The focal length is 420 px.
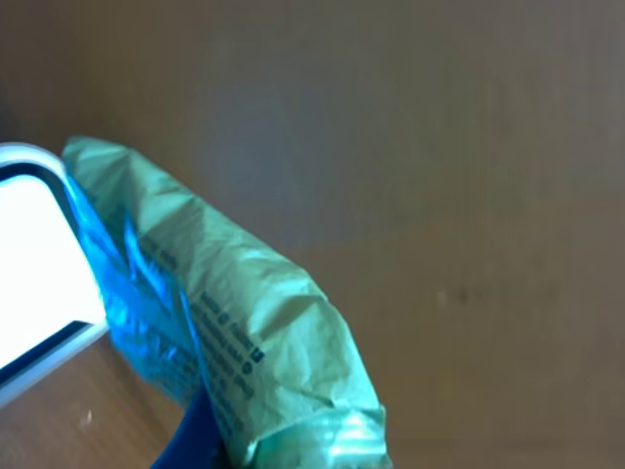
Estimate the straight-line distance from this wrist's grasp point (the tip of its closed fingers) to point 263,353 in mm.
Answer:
29

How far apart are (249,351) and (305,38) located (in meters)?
0.146

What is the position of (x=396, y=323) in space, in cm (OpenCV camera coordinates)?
(4.2, 4.6, 22.2)

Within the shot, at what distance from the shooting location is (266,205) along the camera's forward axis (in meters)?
0.213

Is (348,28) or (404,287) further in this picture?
(404,287)

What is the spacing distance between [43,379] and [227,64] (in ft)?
0.648

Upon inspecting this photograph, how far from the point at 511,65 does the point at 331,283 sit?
0.124m

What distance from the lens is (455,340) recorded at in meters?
0.217

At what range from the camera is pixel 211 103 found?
19.7 cm

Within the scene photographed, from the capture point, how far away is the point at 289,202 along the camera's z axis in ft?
0.686

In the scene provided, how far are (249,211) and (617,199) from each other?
156mm

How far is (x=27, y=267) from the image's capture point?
150 mm

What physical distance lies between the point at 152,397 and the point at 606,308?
10.73 inches

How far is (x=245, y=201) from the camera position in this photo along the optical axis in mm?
214

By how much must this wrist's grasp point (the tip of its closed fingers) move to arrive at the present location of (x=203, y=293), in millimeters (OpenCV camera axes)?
(-10, -23, -18)

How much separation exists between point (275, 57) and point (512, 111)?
98mm

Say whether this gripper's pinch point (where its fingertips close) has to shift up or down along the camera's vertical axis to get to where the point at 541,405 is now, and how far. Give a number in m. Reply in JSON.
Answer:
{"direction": "down", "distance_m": 0.051}

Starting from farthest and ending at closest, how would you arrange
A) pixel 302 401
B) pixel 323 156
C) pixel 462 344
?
1. pixel 462 344
2. pixel 323 156
3. pixel 302 401

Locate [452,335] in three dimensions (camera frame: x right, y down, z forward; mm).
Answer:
(68, 50, 216)

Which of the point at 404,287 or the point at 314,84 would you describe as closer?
the point at 314,84

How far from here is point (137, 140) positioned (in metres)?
0.214

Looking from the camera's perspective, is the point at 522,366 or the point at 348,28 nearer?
the point at 348,28

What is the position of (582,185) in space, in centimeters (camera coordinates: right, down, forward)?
(10.5, -1.9, 17.5)

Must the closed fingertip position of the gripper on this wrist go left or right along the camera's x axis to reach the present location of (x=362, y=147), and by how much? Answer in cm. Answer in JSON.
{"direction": "right", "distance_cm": 3.1}

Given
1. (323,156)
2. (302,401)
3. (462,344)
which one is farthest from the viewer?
(462,344)

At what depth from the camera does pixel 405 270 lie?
20.8 cm

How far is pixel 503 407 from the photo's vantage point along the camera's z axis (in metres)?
0.227
